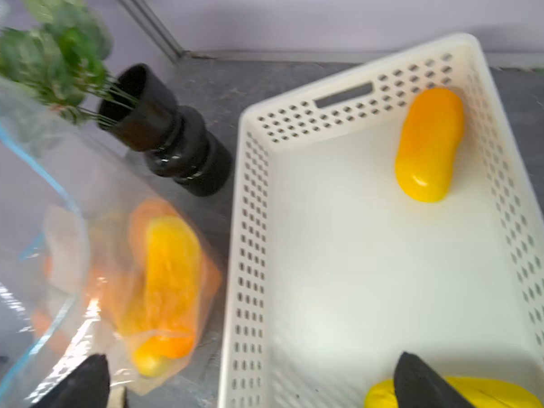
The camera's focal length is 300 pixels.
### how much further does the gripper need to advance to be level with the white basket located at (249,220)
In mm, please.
247mm

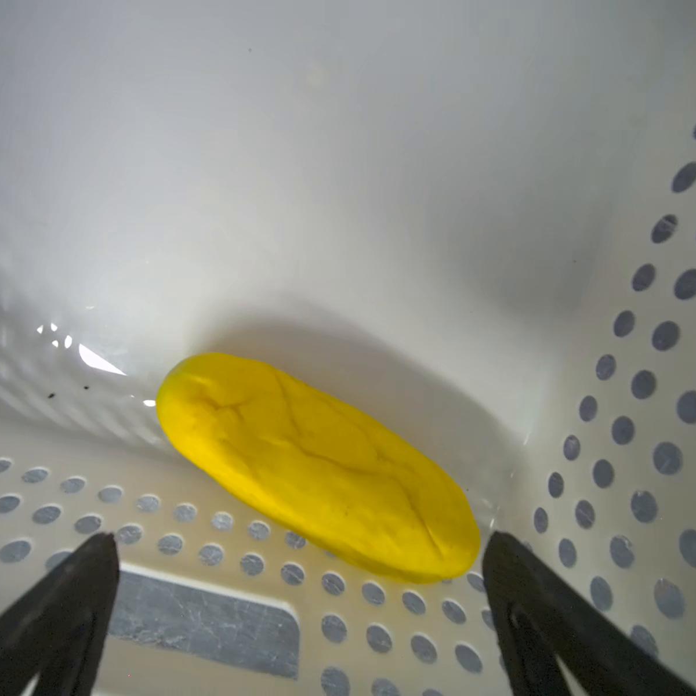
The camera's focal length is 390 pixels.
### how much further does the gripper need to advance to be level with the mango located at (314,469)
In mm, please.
37mm

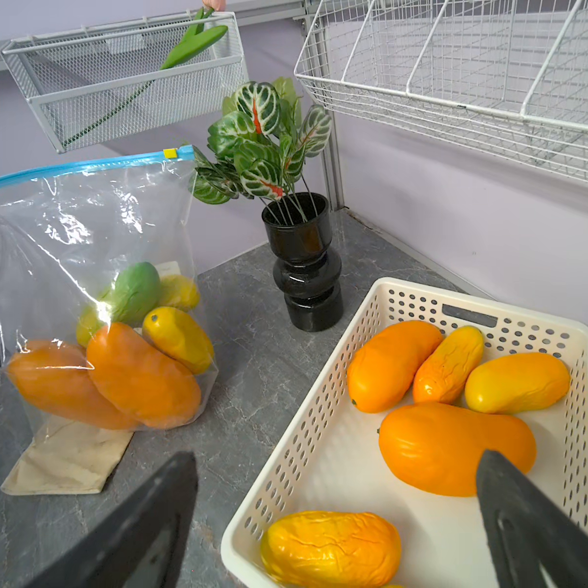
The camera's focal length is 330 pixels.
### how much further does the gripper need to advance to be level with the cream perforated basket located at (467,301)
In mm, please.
294mm

